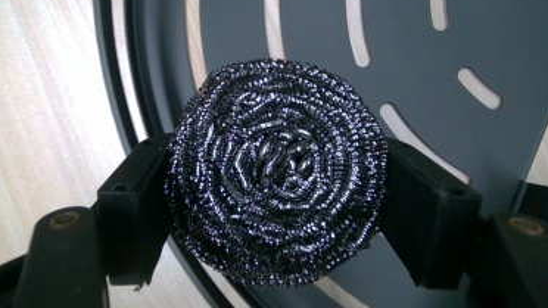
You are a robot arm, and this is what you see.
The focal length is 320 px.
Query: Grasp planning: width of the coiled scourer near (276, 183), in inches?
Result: Around 2.2 inches, I'd say.
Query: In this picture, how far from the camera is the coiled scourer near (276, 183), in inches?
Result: It's 3.1 inches away.
